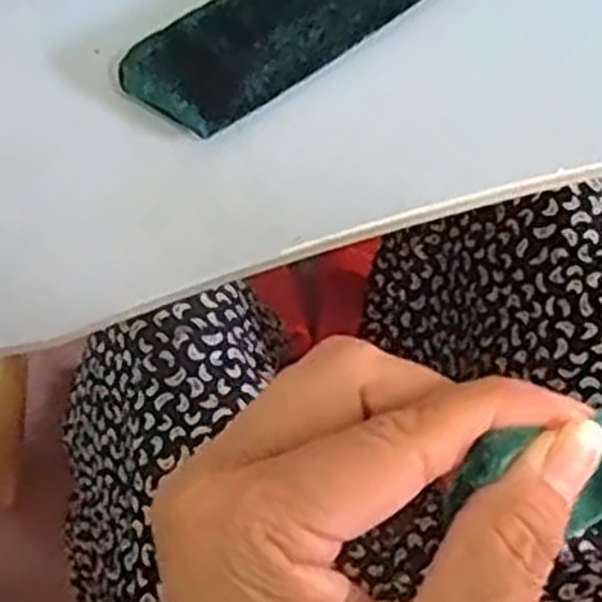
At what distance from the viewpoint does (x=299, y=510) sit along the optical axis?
7.31 inches

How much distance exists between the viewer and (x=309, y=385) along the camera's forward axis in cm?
20.4

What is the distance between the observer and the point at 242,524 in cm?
18.1

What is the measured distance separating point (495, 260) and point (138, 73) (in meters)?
0.335

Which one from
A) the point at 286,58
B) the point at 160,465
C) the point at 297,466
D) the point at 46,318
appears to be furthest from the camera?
the point at 160,465

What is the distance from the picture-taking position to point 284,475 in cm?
18.8

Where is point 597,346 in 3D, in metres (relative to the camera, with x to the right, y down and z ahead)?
(0.166, 0.025, 0.548)

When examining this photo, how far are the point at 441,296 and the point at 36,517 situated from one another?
1.746 feet

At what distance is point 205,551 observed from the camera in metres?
0.181

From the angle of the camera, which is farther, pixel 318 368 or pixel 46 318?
pixel 46 318

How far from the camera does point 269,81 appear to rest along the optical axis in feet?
1.112

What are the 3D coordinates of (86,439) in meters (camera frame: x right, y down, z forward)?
(-0.145, 0.093, 0.636)

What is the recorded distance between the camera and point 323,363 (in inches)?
8.15

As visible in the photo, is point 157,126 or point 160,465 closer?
point 157,126

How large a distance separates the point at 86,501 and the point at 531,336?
1.033ft

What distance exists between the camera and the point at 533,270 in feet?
1.901

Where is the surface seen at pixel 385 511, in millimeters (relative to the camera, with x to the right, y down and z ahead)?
(16, 42, 192)

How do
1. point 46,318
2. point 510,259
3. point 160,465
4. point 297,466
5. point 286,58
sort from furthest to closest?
point 510,259 > point 160,465 > point 286,58 > point 46,318 > point 297,466

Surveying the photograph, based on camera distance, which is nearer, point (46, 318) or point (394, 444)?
point (394, 444)

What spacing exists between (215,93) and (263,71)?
0.020 m

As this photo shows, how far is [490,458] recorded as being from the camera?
0.198 metres

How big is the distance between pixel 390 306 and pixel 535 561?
0.513 m
